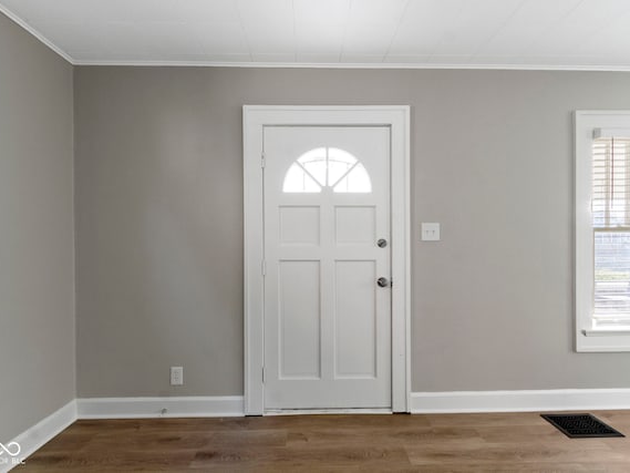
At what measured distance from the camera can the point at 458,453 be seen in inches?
98.6

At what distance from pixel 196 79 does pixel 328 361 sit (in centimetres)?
210

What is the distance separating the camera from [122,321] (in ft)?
10.1

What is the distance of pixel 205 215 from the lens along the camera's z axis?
3089mm

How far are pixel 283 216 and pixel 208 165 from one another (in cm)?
61

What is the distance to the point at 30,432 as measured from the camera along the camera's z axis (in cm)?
259

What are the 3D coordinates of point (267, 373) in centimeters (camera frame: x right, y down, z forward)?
(-32, 93, 309)

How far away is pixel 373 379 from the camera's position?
3.11 m

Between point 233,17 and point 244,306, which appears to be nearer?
point 233,17

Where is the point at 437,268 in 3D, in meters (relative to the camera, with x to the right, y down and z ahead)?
(0.85, 0.22, 3.11)

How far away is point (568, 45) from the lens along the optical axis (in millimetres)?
2762

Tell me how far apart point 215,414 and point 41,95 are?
2254 mm

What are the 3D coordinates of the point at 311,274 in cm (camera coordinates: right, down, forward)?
(-2, 26, 311)

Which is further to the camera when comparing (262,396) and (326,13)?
(262,396)

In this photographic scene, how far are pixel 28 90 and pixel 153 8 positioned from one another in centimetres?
89

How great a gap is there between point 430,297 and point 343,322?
0.62m

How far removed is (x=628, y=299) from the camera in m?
3.11

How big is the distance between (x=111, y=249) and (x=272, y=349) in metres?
1.27

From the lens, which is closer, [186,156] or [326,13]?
[326,13]

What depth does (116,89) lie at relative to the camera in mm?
3063

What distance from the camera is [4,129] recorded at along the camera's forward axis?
2.40m
